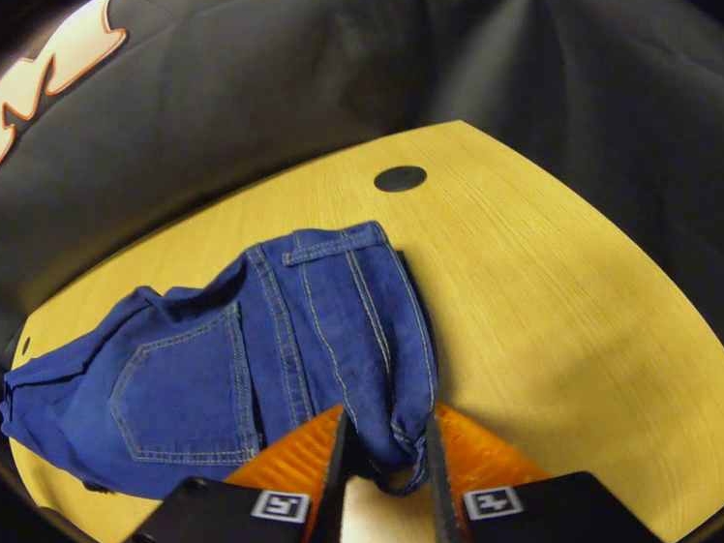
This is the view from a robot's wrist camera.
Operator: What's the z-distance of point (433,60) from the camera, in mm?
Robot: It's roughly 338 millimeters from the lens.
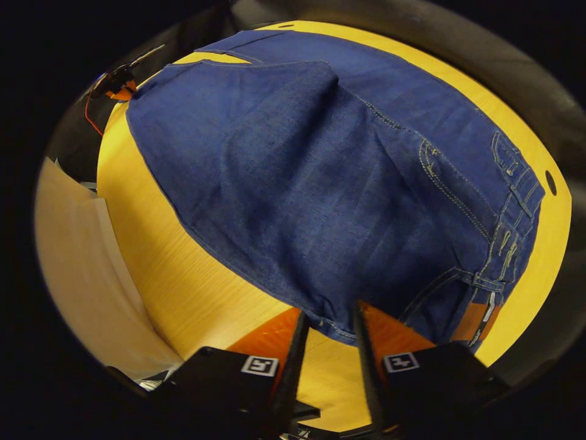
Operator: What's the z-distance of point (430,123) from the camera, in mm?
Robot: It's roughly 155 millimeters from the lens.
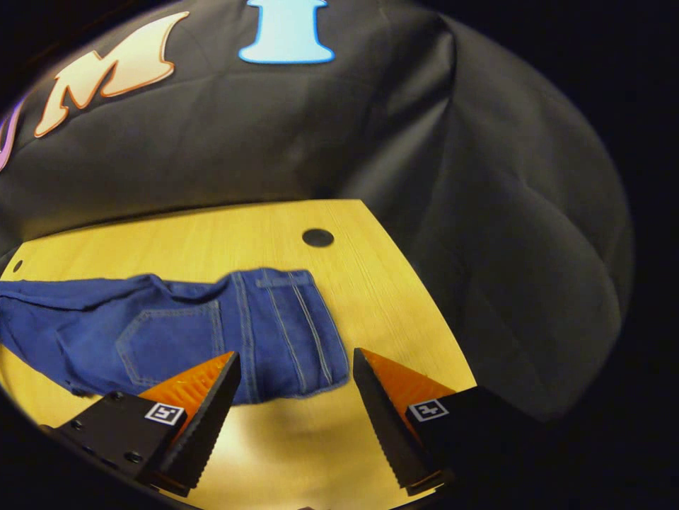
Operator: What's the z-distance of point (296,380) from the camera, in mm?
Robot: It's roughly 188 millimeters from the lens.
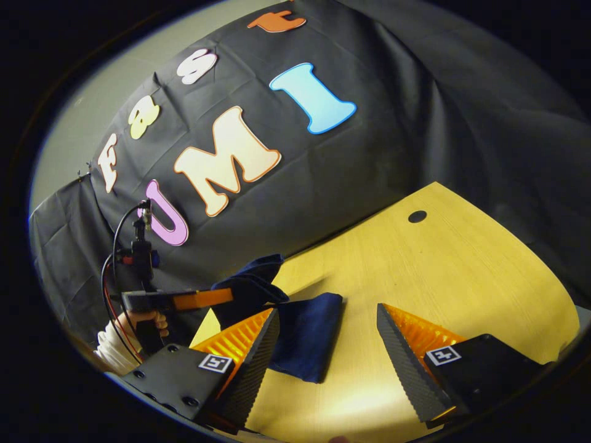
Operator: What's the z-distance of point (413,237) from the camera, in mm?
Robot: It's roughly 440 millimeters from the lens.
